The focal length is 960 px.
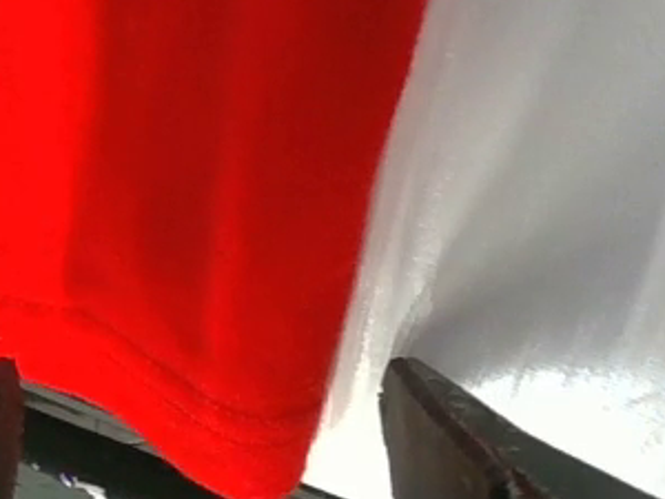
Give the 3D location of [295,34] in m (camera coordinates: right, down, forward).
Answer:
(-0.005, -0.028, 0.125)

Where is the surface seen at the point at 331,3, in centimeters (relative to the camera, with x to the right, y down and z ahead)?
(-0.1, -3.1, 12.2)

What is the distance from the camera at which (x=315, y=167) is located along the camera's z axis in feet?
0.44

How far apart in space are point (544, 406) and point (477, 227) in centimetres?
3.1

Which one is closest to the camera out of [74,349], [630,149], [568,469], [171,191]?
[568,469]

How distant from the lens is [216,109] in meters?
0.13

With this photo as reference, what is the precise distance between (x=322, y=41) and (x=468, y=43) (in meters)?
0.02

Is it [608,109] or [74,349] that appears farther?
[74,349]

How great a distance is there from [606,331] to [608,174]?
0.078 ft

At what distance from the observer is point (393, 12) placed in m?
0.12

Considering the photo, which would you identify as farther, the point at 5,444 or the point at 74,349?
the point at 74,349

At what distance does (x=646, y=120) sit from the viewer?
0.391ft

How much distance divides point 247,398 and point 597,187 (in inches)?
2.53

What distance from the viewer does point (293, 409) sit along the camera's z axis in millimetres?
157

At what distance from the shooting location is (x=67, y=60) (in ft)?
0.45

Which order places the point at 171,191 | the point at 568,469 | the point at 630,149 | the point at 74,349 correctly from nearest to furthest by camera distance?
1. the point at 568,469
2. the point at 630,149
3. the point at 171,191
4. the point at 74,349

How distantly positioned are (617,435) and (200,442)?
6.6cm

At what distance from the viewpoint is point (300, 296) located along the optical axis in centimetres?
14.6

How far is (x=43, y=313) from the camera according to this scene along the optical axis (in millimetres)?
163

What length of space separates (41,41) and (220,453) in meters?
0.07

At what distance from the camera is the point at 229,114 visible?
133 millimetres

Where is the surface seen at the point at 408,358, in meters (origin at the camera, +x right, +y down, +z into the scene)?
(0.011, 0.016, 0.142)

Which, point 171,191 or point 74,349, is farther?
point 74,349
